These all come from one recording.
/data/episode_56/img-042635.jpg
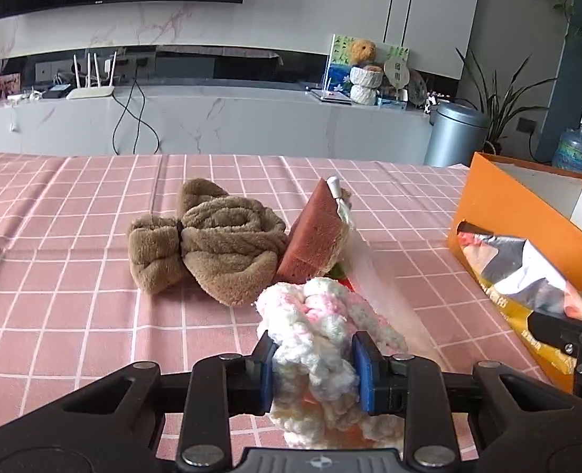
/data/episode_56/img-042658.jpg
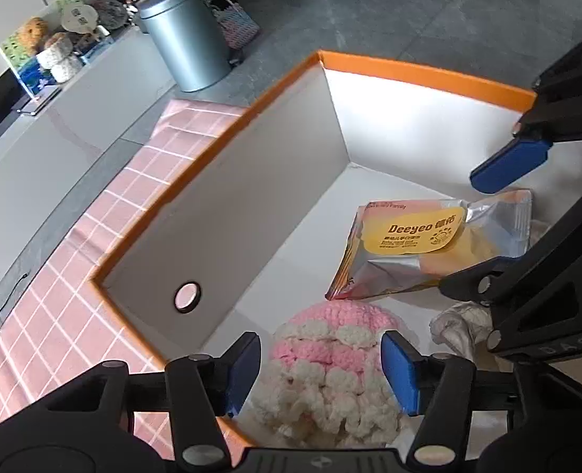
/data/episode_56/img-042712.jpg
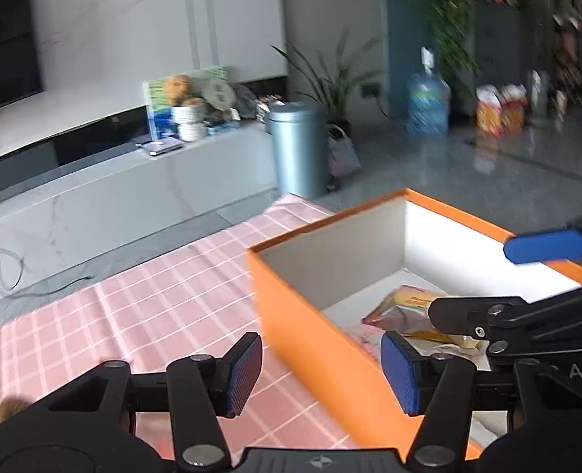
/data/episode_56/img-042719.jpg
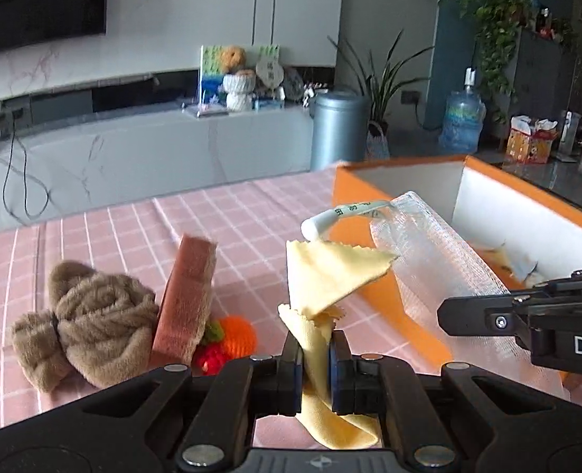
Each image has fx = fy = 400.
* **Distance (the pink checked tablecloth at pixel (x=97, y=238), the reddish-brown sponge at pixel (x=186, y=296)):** 277 millimeters
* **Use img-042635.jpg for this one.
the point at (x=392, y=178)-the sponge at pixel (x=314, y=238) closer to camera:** the sponge at pixel (x=314, y=238)
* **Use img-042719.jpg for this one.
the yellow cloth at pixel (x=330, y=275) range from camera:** 147 millimeters
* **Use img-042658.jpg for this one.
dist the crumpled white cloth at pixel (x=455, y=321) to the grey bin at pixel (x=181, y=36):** 1350 millimeters
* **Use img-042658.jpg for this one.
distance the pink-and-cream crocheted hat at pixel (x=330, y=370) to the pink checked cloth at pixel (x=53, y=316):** 289 millimeters
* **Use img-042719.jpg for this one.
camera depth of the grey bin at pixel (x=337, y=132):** 1621 millimeters
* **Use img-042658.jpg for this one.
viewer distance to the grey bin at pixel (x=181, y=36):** 1219 millimeters
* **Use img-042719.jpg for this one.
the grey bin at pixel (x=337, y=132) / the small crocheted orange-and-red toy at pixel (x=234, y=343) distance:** 1451 millimeters
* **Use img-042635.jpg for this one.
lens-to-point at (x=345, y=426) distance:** 116 millimeters
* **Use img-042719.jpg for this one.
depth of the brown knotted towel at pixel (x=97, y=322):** 269 millimeters
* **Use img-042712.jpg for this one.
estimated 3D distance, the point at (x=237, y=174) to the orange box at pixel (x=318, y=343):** 1476 millimeters
